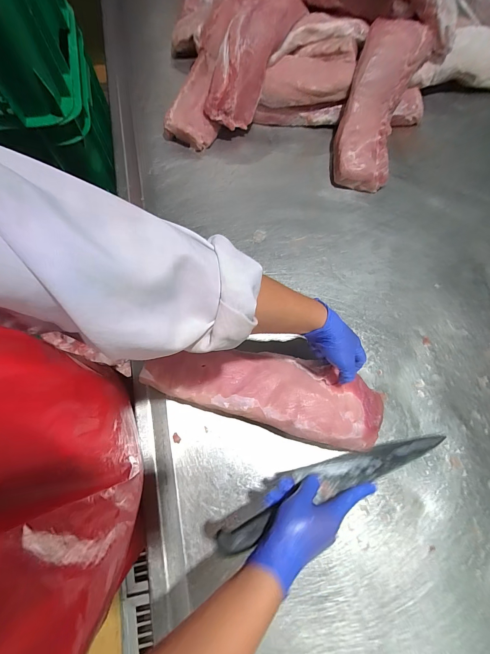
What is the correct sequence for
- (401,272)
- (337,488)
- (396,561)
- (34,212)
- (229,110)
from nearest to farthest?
(34,212)
(337,488)
(396,561)
(401,272)
(229,110)

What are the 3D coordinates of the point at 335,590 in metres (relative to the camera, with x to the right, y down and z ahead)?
(0.137, 0.402, 0.465)

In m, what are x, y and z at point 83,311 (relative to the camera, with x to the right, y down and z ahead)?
(-0.118, -0.011, 0.223)

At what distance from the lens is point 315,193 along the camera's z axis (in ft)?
2.403

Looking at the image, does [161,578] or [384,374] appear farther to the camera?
[384,374]

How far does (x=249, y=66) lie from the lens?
695mm

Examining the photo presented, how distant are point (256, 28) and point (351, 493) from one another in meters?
0.919

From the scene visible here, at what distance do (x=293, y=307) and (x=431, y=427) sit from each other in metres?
0.384

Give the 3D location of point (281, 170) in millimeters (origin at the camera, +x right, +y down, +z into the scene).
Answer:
(90, -389, 757)

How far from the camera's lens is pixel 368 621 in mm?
453

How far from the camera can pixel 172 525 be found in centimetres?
46.9

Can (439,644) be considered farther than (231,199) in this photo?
No

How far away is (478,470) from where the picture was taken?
20.80 inches

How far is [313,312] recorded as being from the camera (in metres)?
0.393

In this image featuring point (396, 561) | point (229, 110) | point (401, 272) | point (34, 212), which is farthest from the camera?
point (229, 110)

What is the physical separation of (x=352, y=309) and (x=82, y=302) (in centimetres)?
53.1

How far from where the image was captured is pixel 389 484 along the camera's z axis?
1.699 feet

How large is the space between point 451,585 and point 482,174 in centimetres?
89.3

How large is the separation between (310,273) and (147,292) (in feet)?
1.529

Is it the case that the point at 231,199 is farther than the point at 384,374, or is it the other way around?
the point at 231,199

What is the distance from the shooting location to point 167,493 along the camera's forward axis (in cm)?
48.4

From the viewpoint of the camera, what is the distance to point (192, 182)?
28.53 inches

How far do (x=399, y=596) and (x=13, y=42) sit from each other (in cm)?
99.3
